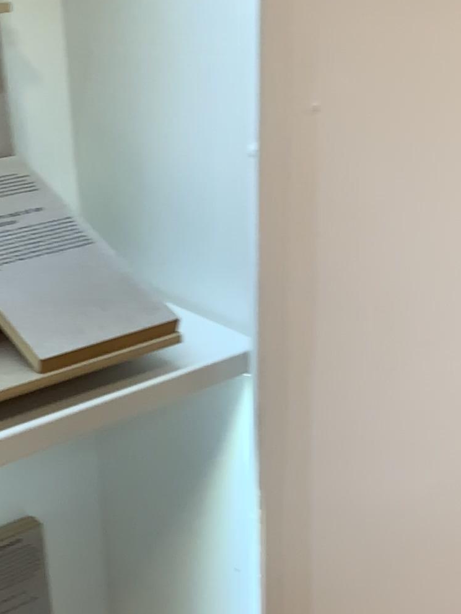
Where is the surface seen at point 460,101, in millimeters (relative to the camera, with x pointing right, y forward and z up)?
(227, 1017, 203)

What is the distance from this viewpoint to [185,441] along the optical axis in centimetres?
115

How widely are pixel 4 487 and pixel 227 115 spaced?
57 centimetres

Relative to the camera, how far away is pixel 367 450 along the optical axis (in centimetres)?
107

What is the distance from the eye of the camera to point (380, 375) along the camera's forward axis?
1041mm

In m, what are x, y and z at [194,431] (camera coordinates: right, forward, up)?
(-0.04, 1.13, -0.14)

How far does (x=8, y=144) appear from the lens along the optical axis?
1.13m

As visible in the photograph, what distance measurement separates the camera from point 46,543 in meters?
1.30

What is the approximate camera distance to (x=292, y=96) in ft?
2.88

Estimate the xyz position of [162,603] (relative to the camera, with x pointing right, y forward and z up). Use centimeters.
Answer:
(-9, 129, -39)

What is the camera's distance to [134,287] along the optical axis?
0.93 m

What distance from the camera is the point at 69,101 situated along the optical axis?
3.74ft

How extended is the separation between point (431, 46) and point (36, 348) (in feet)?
1.60

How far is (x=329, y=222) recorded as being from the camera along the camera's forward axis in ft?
3.11
